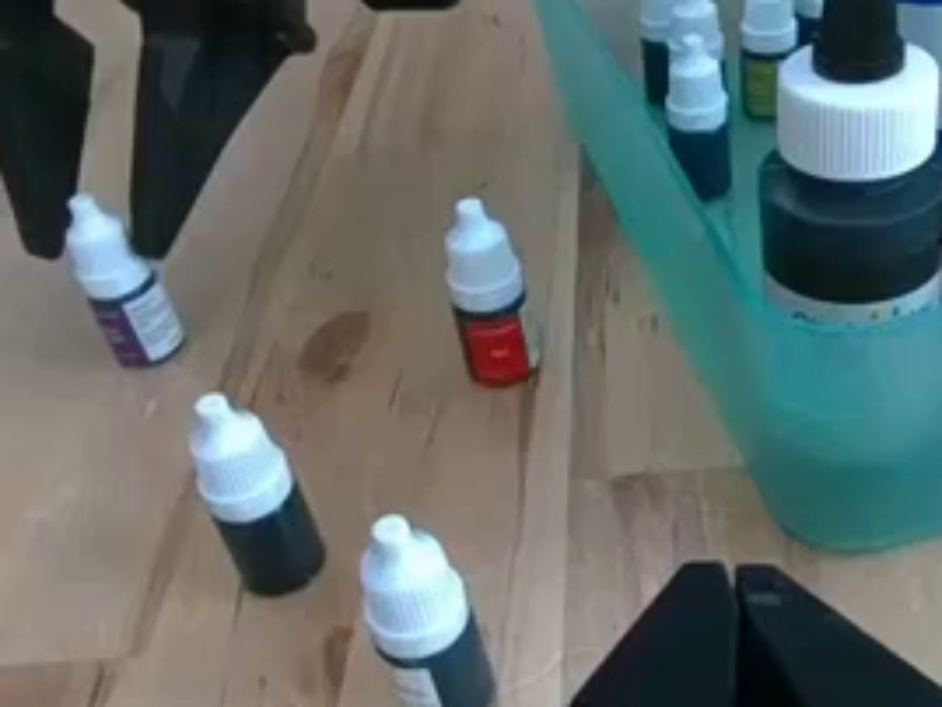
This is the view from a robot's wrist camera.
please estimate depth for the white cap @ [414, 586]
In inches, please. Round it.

8

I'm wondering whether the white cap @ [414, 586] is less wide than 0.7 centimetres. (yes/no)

No.

